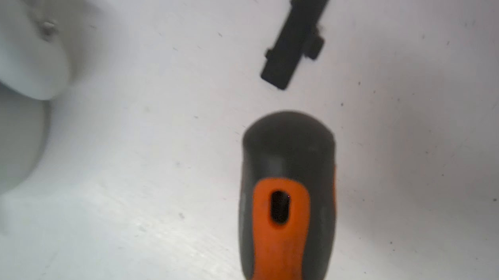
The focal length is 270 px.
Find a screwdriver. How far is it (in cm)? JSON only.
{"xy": [292, 220], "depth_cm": 6.1}
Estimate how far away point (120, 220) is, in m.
0.169
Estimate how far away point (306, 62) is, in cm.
15.9
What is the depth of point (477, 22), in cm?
15.7
